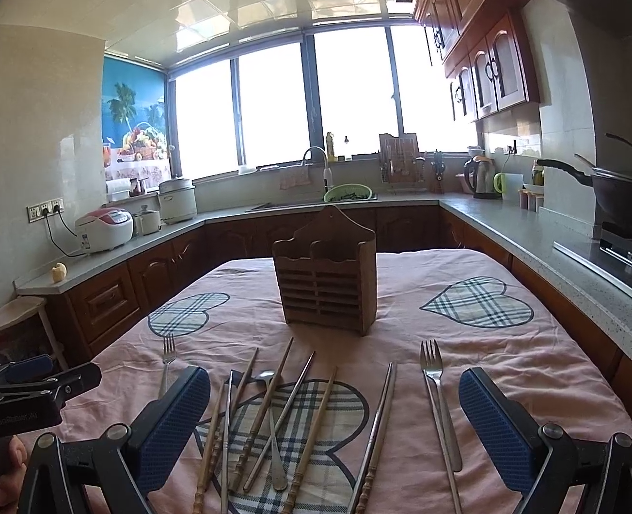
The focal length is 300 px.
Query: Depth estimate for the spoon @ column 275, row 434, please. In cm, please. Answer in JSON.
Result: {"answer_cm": 26.2}
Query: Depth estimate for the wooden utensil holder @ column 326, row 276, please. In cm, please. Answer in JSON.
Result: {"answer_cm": 43.8}
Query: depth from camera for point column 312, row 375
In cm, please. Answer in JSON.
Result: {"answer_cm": 35.5}
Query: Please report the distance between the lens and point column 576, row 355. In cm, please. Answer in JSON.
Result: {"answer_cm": 27.1}
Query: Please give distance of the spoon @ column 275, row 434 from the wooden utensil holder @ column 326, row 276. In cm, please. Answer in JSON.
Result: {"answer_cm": 23.8}
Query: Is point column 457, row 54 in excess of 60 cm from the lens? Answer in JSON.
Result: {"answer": true}
